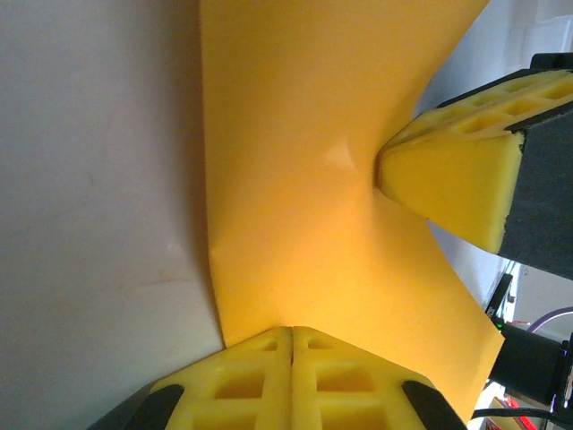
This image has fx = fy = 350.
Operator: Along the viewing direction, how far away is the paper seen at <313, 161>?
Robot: It's roughly 3.4 inches from the lens.
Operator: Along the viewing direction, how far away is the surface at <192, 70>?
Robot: It's roughly 2.3 inches from the lens.
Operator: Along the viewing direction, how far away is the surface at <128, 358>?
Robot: It's roughly 2.4 inches from the lens.
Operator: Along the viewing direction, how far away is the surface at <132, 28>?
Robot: It's roughly 2.0 inches from the lens.
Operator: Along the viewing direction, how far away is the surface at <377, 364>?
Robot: It's roughly 2.8 inches from the lens.
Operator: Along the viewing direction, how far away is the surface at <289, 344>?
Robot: It's roughly 3.1 inches from the lens.
